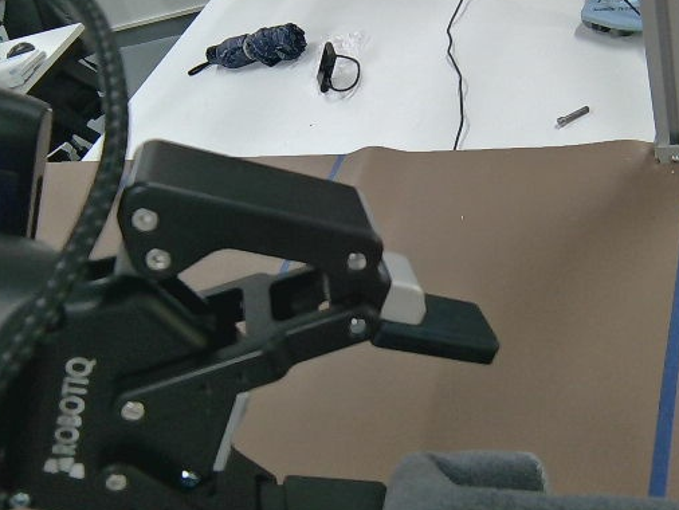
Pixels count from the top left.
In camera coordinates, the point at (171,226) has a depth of 16.3 cm.
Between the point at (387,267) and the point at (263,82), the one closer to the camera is the point at (387,267).
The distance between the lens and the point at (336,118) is 101.2 cm.
